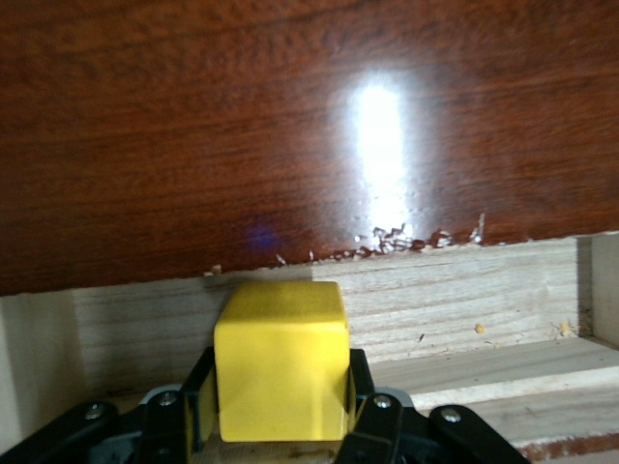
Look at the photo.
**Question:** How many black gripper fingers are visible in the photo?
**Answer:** There are two black gripper fingers.

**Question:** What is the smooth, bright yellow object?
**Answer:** A yellow block

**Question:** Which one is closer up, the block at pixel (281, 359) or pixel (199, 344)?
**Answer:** block at pixel (281, 359)

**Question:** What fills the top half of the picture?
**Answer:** A glossy reddish-brown wooden surface

